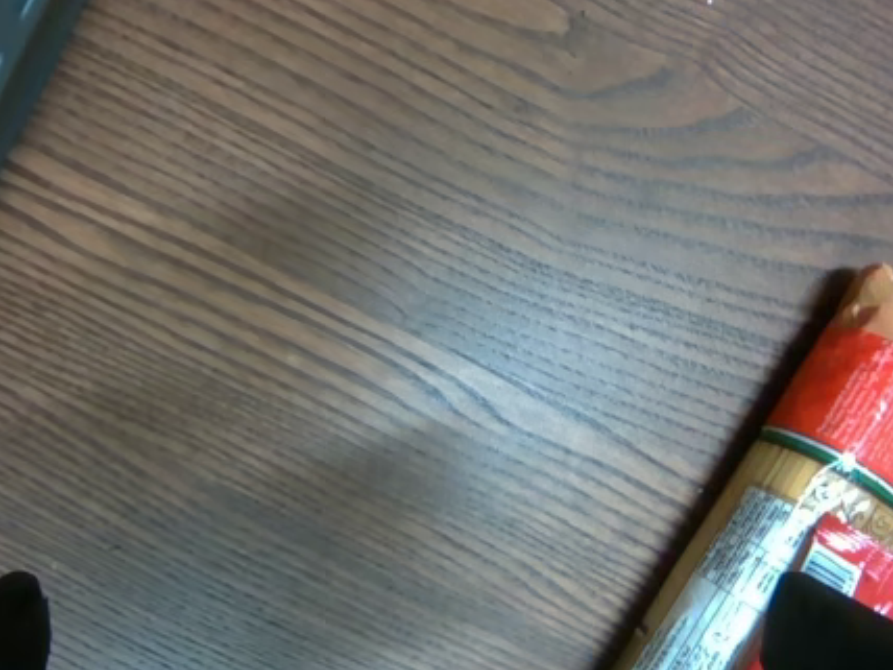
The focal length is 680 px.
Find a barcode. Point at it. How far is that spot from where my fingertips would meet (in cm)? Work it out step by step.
Where the fingertips would meet: pixel (387, 611), depth ≈ 9.5 cm
Barcode: pixel (831, 560), depth ≈ 19.6 cm
Ahead = object depth - fingertip depth = 19.6 - 9.5 = 10.1 cm
Right of the fingertips ≈ 12.9 cm
Down from the fingertips ≈ 2.2 cm
Total distance = sqrt(ahead^2 + right^2 + down^2) = sqrt(10.1^2 + 12.9^2 + 2.2^2) = 16.5 cm
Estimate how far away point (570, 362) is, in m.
0.228
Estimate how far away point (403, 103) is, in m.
0.224
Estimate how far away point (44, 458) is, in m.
0.216
